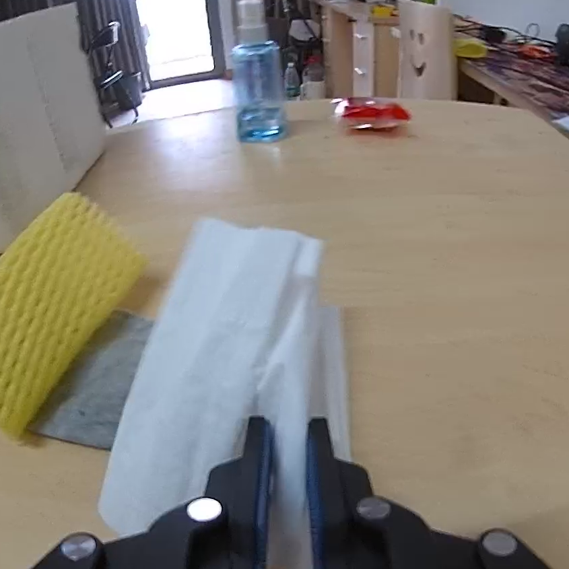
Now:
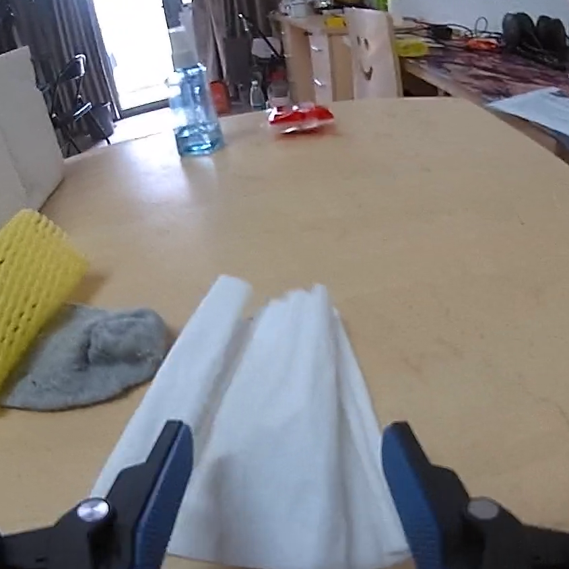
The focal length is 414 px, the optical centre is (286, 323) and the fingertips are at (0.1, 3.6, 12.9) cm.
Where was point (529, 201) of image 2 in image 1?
out of view
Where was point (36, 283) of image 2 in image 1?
[83, 287]
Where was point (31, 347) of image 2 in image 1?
[75, 364]
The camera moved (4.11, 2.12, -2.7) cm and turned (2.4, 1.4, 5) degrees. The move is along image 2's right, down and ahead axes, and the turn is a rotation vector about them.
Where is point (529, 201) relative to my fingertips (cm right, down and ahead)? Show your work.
In image 1: out of view, so can't triangulate
Estimated depth: about 26.5 cm
Right of the camera: about 18.4 cm
Down from the camera: about -9.3 cm
Offset = (right, down, depth) - fingertips = (18.4, -9.3, 26.5) - (0.1, 3.6, 12.9) = (18.3, -12.9, 13.6) cm
Between the fingers? no
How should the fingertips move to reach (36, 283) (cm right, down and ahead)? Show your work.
In image 1: (83, 287)
Lens distortion: too large to triangulate
Estimated depth: about 20.0 cm
Right of the camera: about -14.0 cm
Down from the camera: about -2.2 cm
Offset = (right, down, depth) - fingertips = (-14.0, -2.2, 20.0) - (0.1, 3.6, 12.9) = (-14.1, -5.8, 7.1) cm
Between the fingers? no
